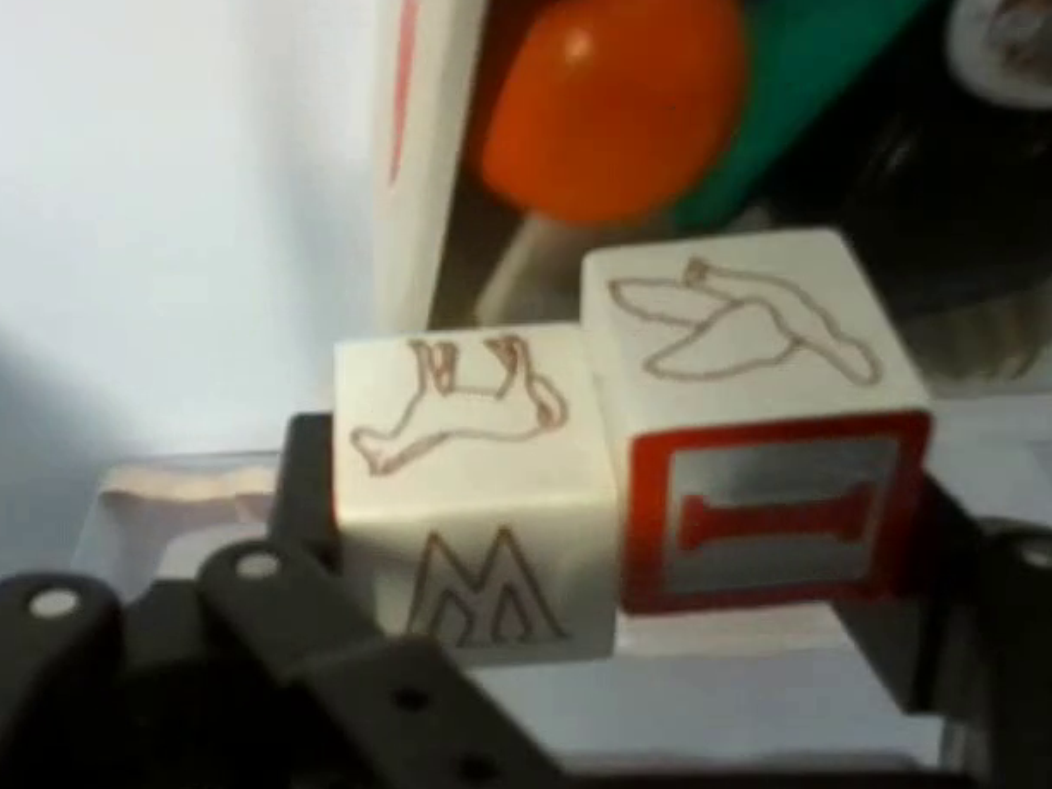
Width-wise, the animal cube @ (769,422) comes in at 3.1 centimetres.
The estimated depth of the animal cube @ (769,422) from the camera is 12.5 centimetres.
